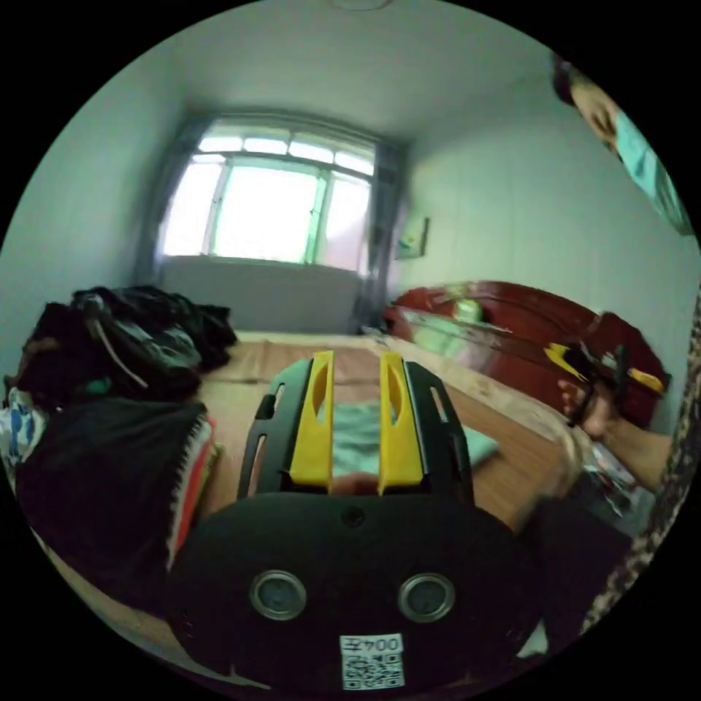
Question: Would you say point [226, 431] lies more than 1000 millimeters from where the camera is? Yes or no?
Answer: no

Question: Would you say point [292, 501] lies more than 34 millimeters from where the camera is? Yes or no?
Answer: yes

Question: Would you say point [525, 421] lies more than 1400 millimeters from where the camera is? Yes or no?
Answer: no

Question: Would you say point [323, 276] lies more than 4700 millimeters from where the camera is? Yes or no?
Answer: no

